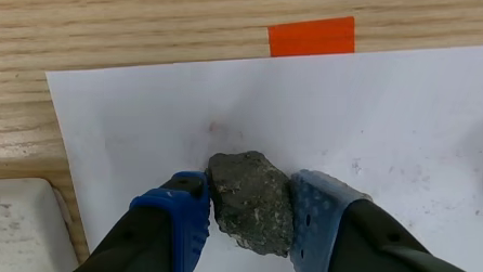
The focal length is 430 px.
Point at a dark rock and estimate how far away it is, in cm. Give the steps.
Pixel: (249, 190)
Edge pixels: (214, 208), (290, 200)
Size in pixels = √((290 - 214)² + (208 - 200)²) = 76 px
Actual size ≈ 2.2 cm
Depth = focal length · actual size / size in pixels = 430 · 2.2 / 76 = 12.4 cm
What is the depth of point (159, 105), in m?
0.112
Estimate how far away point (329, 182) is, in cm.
12.0
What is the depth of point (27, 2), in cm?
10.2
